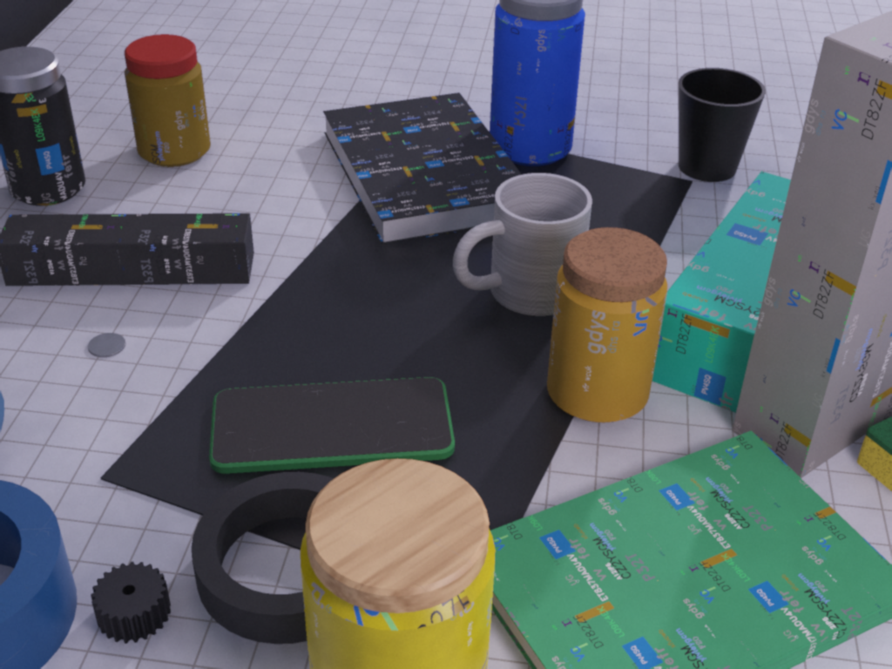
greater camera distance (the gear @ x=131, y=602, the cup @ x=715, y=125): the cup
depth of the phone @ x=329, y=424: 28.5 inches
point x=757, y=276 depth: 30.0 inches
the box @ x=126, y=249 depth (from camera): 32.8 inches
